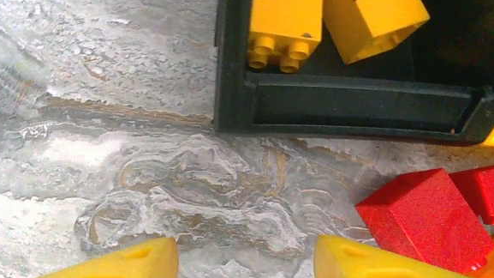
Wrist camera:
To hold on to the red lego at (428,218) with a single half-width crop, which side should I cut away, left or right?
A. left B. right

A.

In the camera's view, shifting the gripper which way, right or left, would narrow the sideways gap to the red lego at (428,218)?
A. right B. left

A.

